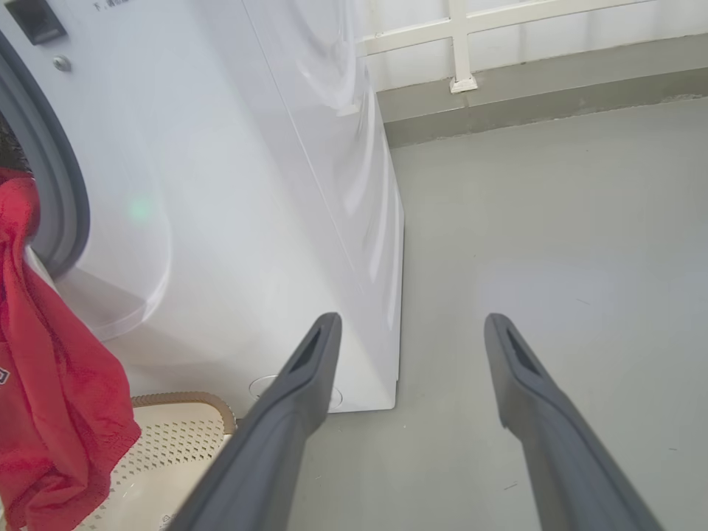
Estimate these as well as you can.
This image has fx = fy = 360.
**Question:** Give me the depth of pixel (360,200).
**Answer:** 0.372 metres.

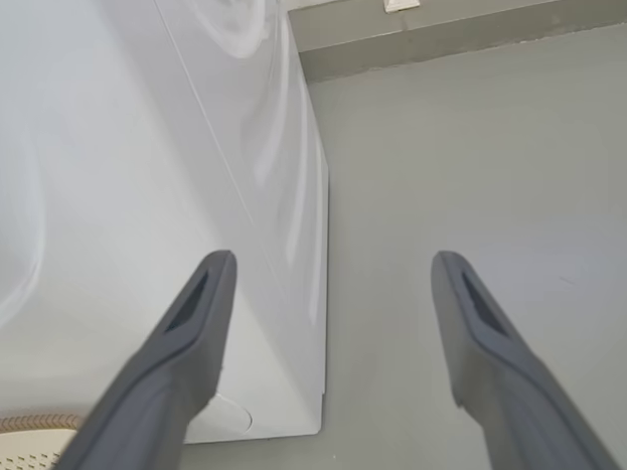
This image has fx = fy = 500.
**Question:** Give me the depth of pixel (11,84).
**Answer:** 0.213 metres.

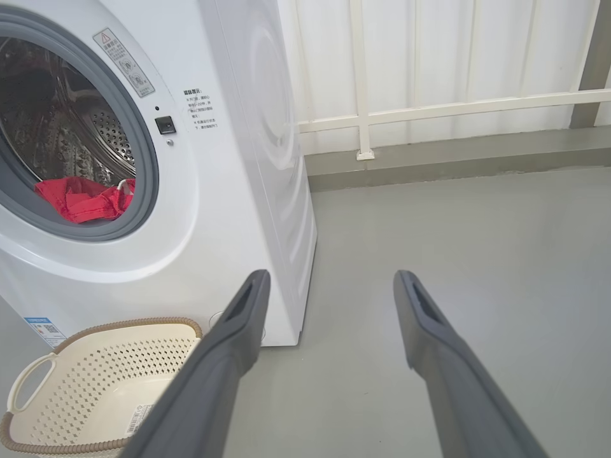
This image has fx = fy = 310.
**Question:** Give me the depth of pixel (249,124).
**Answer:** 0.421 metres.

